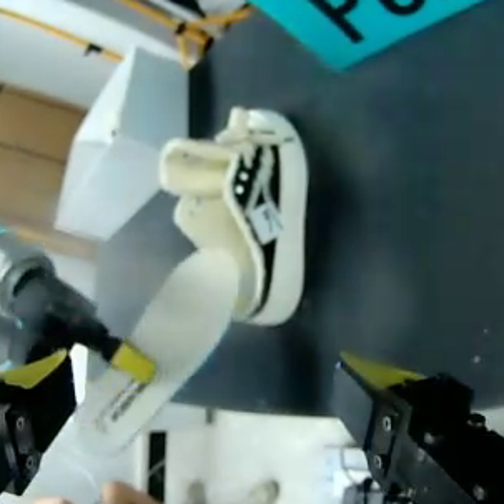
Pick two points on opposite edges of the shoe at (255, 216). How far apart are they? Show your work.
Physical size ≈ 18.5 cm
Opposite edges: (215, 139), (299, 298)
Size in pixels = √((299 − 215)² + (298 − 139)²) = 180 px
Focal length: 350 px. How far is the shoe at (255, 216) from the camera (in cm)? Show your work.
Distance = focal length × physical size ÷ size in pixels = 350 × 18.5 ÷ 180 = 36.0 cm
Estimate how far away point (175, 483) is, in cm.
155.1
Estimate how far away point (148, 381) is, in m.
0.295
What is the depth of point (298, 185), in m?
0.370
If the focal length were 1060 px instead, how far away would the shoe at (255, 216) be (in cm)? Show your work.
Distance = focal length × physical size ÷ size in pixels = 1060 × 18.5 ÷ 180 = 108.9 cm
